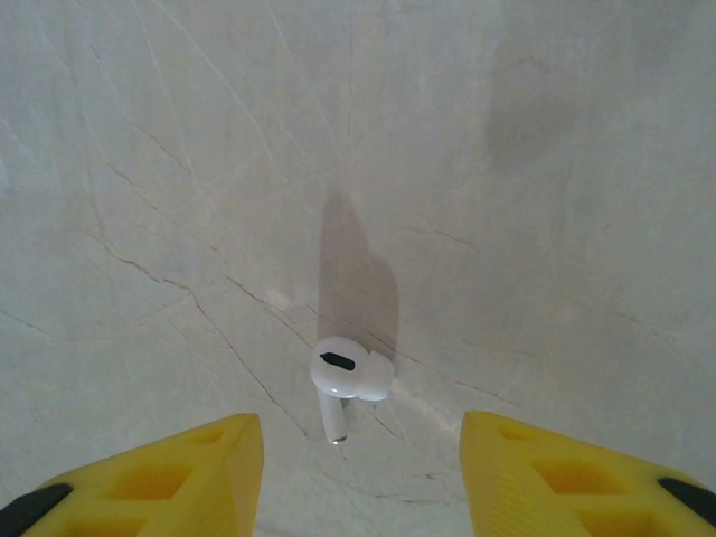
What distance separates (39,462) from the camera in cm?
18.9

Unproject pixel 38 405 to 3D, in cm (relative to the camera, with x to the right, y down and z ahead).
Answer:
(-13.0, 5.6, 18.0)

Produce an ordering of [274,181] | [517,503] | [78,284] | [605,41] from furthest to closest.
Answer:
1. [78,284]
2. [274,181]
3. [605,41]
4. [517,503]

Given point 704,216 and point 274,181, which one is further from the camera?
point 274,181

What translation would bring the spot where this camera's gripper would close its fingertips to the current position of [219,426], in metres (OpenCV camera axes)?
(-0.027, -0.005, -0.010)

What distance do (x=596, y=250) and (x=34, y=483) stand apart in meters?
0.241

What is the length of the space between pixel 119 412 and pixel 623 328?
16.8cm

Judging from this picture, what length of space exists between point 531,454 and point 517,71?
0.077m

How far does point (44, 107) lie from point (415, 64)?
0.123 m

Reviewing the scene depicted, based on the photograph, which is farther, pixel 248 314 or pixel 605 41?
pixel 248 314

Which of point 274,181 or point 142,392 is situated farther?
point 142,392

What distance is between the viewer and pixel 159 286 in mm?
143

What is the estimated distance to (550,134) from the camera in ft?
0.310

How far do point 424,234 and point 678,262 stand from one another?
5.4 cm

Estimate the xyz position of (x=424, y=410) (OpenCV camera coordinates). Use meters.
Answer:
(0.020, 0.038, 0.120)

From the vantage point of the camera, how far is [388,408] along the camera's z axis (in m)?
0.124

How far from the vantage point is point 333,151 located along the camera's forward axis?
112mm

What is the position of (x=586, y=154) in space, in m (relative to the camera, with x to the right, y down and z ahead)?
(0.050, -0.025, 0.093)

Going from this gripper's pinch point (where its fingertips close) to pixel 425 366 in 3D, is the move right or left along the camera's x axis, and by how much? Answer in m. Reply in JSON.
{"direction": "right", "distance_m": 0.018}

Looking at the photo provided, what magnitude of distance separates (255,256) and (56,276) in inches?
3.38

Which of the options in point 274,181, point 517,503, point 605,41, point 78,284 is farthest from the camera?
point 78,284

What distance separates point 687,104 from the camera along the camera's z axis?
0.085 m

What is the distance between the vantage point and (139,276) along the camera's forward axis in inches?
5.70

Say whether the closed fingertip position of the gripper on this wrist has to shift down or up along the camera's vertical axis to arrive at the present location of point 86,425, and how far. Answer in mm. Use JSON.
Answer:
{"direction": "down", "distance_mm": 27}

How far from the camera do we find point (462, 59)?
0.097 meters

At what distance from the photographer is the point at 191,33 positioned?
0.387 feet

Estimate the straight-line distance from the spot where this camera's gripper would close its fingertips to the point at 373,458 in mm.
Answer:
42
